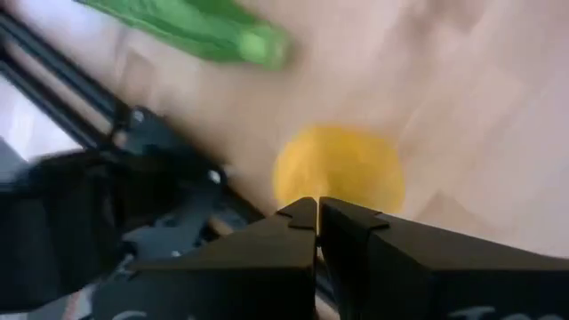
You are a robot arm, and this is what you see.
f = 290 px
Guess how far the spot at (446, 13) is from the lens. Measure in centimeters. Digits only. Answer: 20.0
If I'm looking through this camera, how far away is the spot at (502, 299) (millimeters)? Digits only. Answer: 39
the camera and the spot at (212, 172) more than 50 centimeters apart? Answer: no
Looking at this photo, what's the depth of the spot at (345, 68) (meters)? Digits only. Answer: 0.237
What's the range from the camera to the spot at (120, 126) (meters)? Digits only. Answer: 0.334
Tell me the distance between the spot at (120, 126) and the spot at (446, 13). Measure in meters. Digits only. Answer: 0.340
